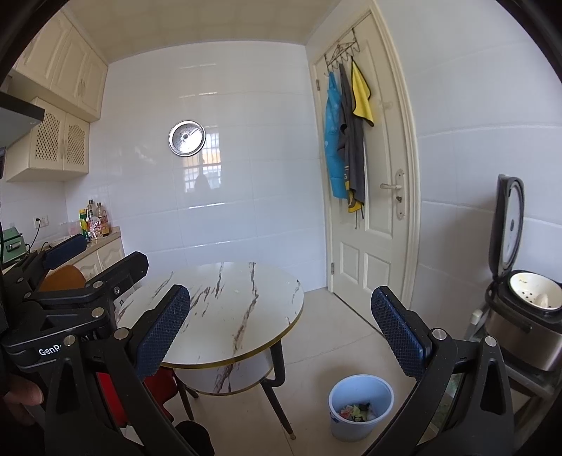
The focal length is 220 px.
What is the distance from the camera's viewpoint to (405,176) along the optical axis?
0.87 metres

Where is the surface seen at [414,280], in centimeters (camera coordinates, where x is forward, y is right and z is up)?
(88.4, 64.8, -26.0)

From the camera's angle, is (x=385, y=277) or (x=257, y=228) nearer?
(x=385, y=277)

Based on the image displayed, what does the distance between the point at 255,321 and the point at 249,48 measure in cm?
195.0

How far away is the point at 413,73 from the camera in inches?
24.49

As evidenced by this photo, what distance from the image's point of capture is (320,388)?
0.84m

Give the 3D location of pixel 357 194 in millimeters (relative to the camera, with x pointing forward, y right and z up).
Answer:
(1167, 439, 183)

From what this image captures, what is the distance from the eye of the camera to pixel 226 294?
1.883 ft

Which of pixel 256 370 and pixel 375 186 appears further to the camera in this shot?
pixel 375 186

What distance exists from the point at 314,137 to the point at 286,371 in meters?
1.66

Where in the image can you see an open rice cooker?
(523, 309)

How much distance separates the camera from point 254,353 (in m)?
0.35

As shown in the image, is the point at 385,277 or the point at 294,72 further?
the point at 294,72

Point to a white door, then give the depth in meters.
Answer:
(369, 182), 1.150 meters

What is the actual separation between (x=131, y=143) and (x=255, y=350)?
1.63 meters

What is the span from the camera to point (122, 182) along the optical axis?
1285 mm

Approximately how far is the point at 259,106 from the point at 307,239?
1.13 meters

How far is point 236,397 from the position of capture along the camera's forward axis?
809mm

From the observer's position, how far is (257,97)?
1467 mm
